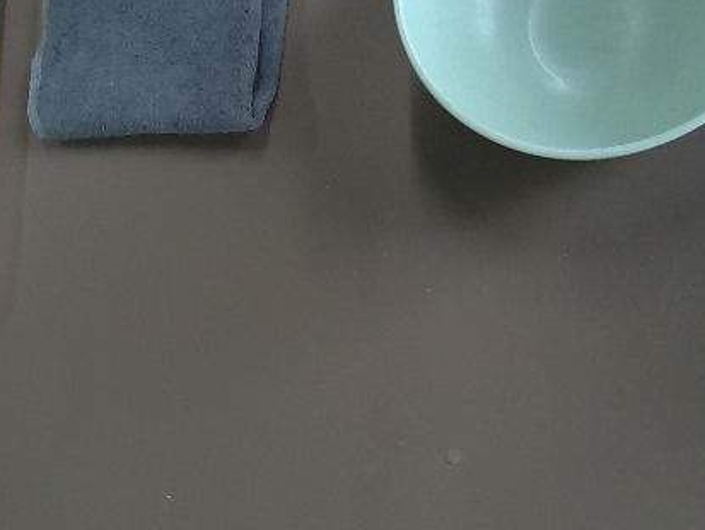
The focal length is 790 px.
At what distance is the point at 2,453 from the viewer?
1.272 ft

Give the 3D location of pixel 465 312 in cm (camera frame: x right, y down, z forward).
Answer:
(4.5, 1.9, 31.5)

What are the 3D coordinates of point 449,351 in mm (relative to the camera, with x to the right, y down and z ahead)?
(39, 35, 316)

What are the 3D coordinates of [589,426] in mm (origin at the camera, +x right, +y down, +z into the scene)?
(89, 61, 294)

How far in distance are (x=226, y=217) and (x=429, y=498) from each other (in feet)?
0.491

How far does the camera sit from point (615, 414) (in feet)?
0.956

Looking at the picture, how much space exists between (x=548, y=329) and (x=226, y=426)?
5.73 inches

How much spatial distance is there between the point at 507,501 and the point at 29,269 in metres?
0.250

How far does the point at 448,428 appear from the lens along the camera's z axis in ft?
1.027

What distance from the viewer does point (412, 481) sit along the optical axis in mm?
316

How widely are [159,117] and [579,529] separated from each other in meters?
0.247

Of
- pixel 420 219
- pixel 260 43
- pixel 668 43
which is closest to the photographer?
pixel 668 43

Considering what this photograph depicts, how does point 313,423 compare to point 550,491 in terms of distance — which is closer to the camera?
point 550,491

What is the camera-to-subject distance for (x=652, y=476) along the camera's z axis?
28.5 cm

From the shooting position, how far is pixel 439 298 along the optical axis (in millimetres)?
319

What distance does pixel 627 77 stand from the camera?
293 millimetres

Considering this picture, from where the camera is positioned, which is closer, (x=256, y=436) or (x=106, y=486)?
(x=256, y=436)

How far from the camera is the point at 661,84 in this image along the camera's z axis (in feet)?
0.932

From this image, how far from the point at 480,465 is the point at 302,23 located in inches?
8.07

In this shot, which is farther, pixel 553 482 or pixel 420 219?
pixel 420 219

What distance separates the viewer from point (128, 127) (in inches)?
14.46

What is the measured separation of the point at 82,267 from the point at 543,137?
9.03 inches

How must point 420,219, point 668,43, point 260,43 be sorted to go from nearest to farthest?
point 668,43, point 420,219, point 260,43
